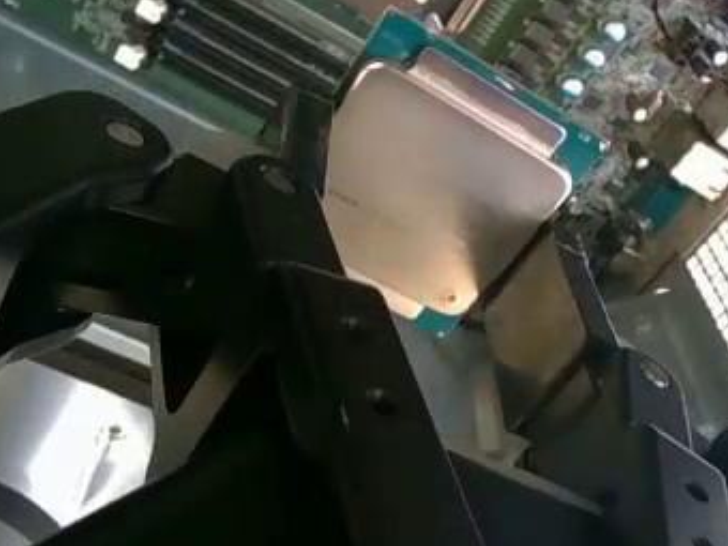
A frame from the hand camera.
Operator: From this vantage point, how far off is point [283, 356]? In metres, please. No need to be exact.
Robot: It's about 0.08 metres away.
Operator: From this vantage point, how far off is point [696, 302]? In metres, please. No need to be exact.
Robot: It's about 0.31 metres away.
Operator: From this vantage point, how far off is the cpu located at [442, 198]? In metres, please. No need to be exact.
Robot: It's about 0.15 metres away.
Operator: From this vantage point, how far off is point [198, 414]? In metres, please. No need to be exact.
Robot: It's about 0.10 metres away.
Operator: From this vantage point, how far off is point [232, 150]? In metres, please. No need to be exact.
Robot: It's about 0.12 metres away.
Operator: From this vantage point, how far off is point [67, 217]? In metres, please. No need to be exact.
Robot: It's about 0.09 metres away.
